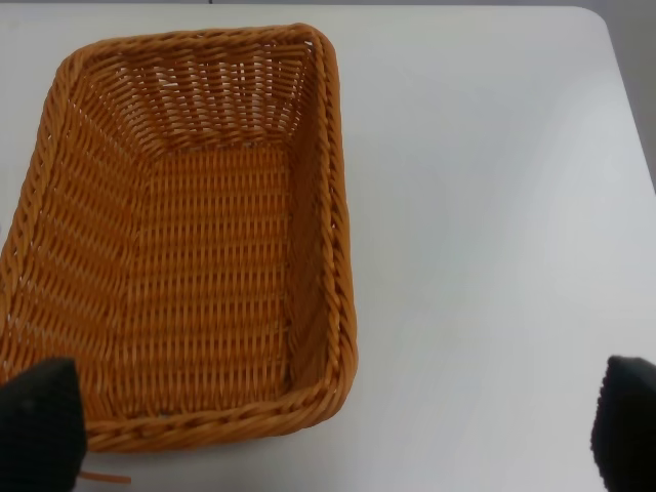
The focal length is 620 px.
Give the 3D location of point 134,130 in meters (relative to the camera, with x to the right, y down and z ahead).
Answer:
(-0.137, -0.085, 0.444)

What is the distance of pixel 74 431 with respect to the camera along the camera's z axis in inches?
4.52

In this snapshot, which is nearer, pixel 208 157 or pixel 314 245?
pixel 314 245

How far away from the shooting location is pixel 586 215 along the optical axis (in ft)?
1.367

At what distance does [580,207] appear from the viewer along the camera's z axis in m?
0.421

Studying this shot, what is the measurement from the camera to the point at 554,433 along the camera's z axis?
1.084 feet

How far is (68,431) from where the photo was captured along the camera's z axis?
0.112 m

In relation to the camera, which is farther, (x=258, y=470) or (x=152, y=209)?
(x=152, y=209)

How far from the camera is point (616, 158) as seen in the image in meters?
0.445

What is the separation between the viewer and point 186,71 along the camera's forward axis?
0.421 metres

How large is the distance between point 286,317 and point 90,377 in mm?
115

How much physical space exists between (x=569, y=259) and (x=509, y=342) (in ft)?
0.245

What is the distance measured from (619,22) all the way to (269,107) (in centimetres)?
34.8

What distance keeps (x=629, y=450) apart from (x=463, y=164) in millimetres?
358

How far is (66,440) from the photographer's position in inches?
4.37

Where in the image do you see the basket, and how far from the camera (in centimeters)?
(333,205), 32.7 centimeters

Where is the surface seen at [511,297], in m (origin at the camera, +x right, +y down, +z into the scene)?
(0.115, 0.030, 0.382)

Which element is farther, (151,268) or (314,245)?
(151,268)
